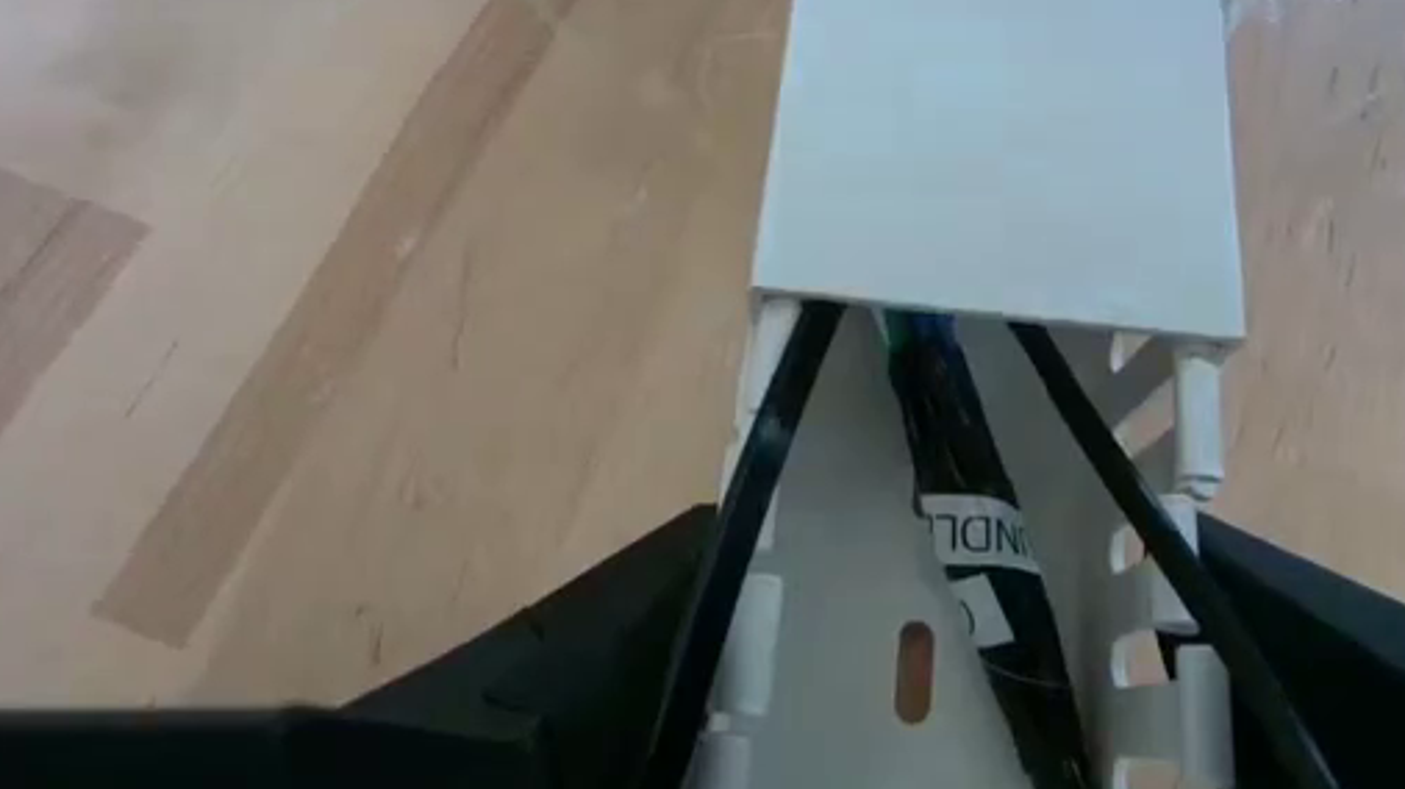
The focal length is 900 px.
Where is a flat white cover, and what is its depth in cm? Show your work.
Pixel: (1006, 112)
Edge pixels: (781, 112), (1225, 112)
Apparent span = 1225 - 781 = 444 px
Physical span ≈ 4.7 cm
Depth = focal length * physical span / apparent span = 900 * 4.7 / 444 = 9.5 cm
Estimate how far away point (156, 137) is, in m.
0.152
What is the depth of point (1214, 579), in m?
0.086
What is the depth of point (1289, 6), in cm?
18.0
